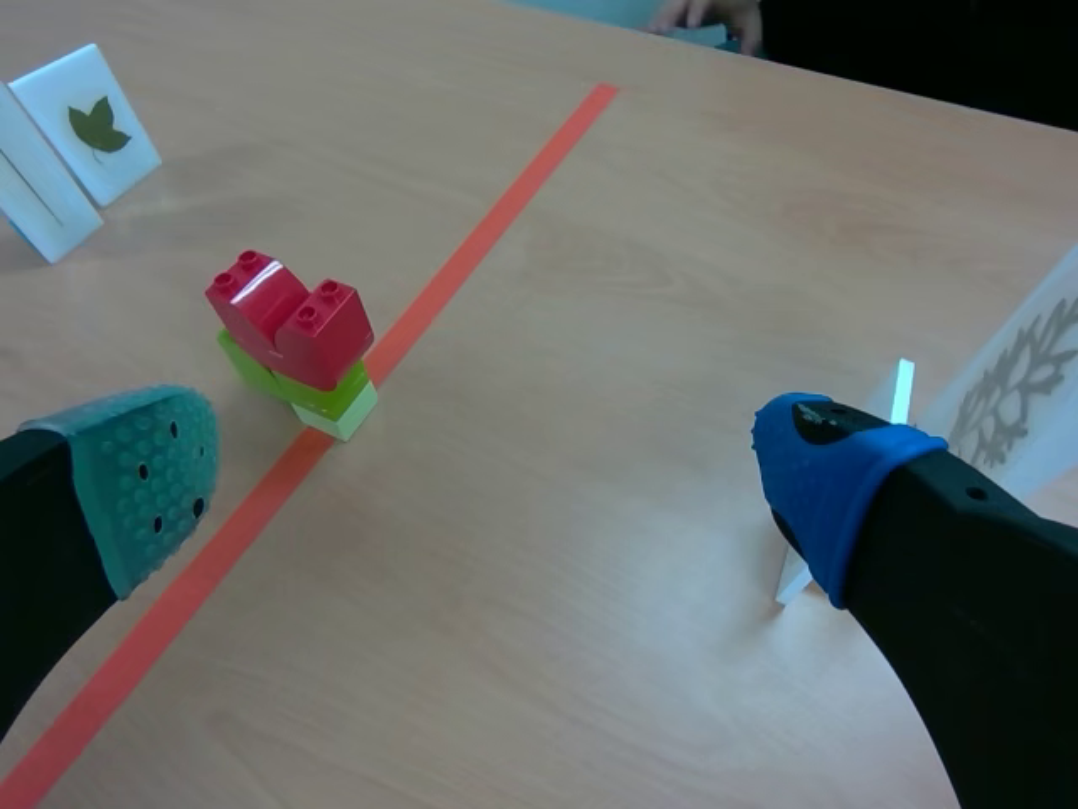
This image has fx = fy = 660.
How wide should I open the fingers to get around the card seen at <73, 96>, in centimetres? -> 6.0 centimetres.
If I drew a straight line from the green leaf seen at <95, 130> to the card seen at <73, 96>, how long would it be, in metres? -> 0.025 metres.
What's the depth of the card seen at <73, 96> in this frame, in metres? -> 0.433 metres.
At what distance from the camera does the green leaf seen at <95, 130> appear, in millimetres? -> 453 millimetres.
